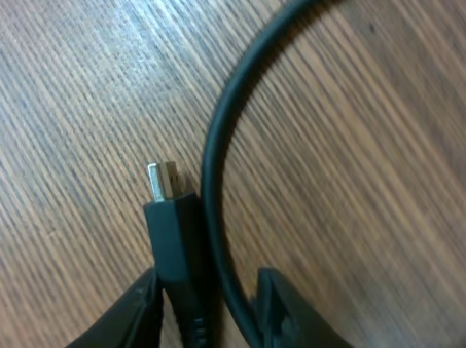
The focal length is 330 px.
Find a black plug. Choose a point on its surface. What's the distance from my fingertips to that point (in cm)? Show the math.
Where the fingertips would meet: pixel (214, 284), depth ~ 9.5 cm
Black plug: pixel (173, 214), depth ~ 9.0 cm
Forward = object depth - fingertip depth = 9.0 - 9.5 = -0.5 cm
Right of the fingertips ~ -1.1 cm
Down from the fingertips ~ -2.1 cm
Straight-line distance = sqrt(forward**2 + right**2 + down**2) = sqrt((-0.5)**2 + (-1.1)**2 + (-2.1)**2) = 2.4 cm
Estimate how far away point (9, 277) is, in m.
0.108
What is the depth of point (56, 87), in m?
0.108
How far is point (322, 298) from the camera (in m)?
0.096
